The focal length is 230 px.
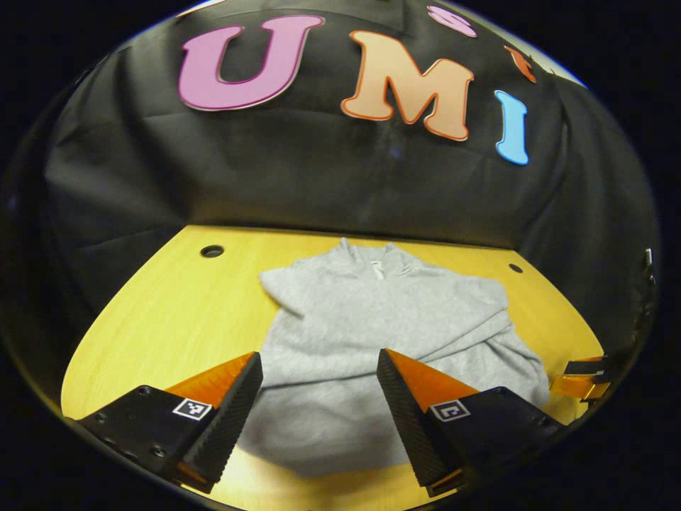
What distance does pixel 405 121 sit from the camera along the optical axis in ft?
1.299

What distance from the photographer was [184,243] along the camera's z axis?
16.81 inches

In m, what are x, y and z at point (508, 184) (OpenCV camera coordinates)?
(0.491, -0.232, 0.493)

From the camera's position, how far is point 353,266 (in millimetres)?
421

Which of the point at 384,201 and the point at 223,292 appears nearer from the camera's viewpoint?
the point at 223,292

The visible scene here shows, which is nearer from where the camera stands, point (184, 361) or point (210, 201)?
point (184, 361)

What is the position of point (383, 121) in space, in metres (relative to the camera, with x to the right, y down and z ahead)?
(0.095, -0.316, 0.393)

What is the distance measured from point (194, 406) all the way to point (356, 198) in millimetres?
501

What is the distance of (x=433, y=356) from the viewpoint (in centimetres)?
25.6

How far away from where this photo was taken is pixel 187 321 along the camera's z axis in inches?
9.85

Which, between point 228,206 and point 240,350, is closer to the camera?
point 240,350

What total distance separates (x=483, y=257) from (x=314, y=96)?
0.625 metres

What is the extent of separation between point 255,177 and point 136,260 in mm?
419

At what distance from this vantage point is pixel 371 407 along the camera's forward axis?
0.628 feet

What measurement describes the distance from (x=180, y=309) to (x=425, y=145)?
1.933 feet

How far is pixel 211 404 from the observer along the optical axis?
6.6cm

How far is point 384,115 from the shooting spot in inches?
15.05
